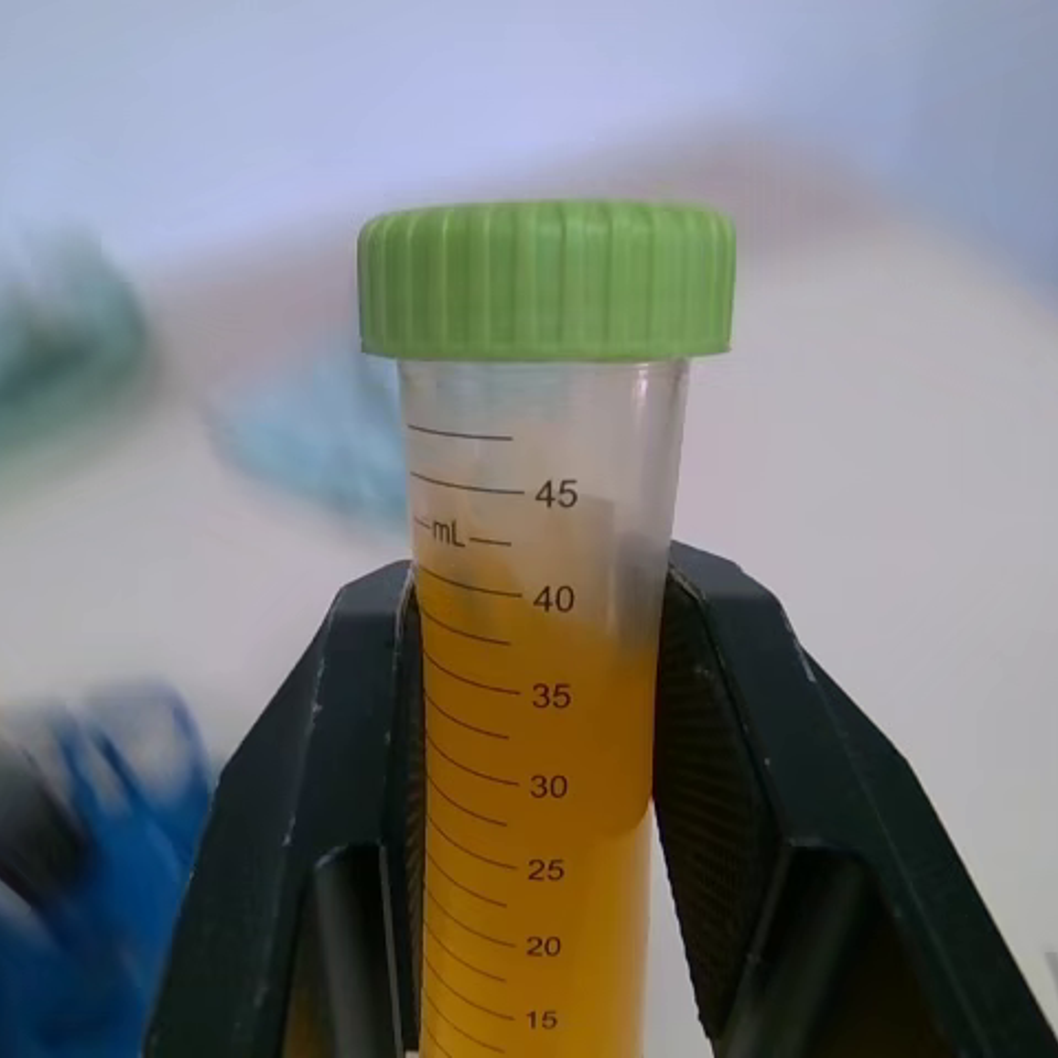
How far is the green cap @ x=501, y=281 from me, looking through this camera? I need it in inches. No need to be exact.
3 inches

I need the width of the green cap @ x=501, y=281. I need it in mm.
12 millimetres

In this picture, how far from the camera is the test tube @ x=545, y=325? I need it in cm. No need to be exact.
7 centimetres

